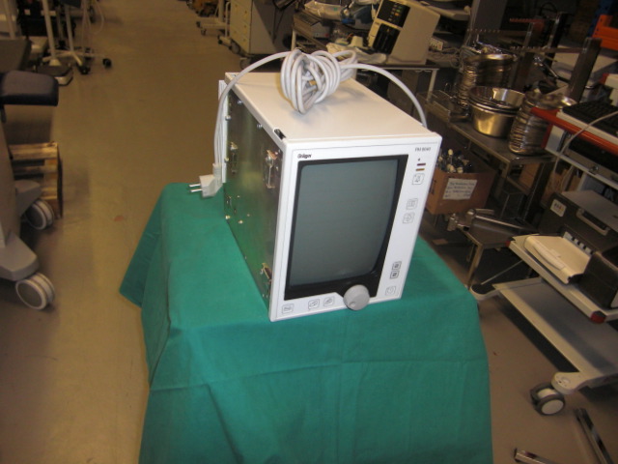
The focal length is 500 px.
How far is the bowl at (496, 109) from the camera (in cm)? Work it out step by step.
Edge pixels: (469, 102), (523, 102)
Actual span ~ 23.3 cm
Span in pixels = 523 - 469 = 54 px
Depth = focal length * actual span / span in pixels = 500 * 23.3 / 54 = 215.7 cm
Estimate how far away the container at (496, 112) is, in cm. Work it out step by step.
Edge pixels: (469, 103), (522, 103)
Actual span ~ 23.2 cm
Span in pixels = 522 - 469 = 53 px
Depth = focal length * actual span / span in pixels = 500 * 23.2 / 53 = 218.9 cm
